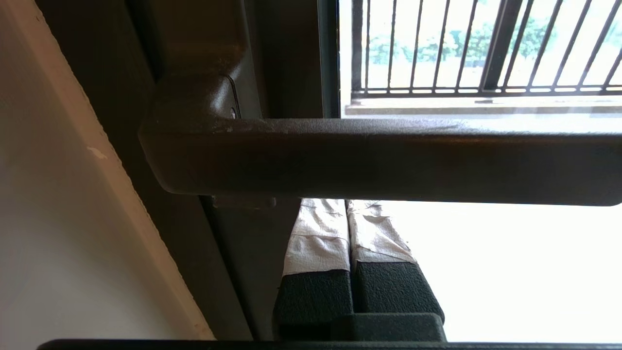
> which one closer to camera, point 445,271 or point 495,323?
point 495,323
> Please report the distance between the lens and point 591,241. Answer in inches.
about 50 inches
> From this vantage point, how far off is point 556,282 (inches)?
about 45 inches
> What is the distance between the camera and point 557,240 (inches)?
about 50 inches
